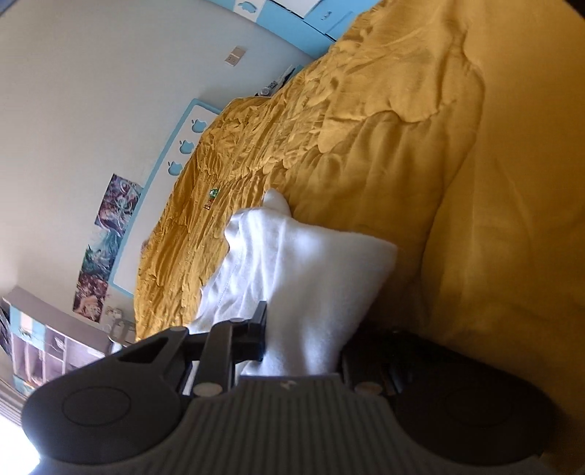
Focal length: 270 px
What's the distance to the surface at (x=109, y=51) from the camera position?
1.37 meters
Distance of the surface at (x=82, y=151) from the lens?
1.54 meters
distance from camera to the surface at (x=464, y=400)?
0.05 meters
